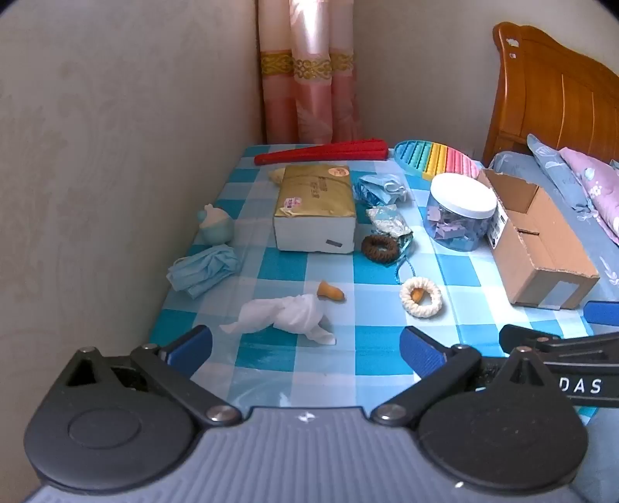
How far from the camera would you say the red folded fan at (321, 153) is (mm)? approximately 555 millimetres
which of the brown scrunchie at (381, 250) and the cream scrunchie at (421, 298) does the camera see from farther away the brown scrunchie
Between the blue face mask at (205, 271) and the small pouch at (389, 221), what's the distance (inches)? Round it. approximately 9 inches
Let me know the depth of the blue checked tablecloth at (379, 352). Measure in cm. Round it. approximately 26 centimetres
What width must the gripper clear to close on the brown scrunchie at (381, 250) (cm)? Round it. approximately 5 centimetres
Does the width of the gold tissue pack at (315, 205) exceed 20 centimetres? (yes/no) no
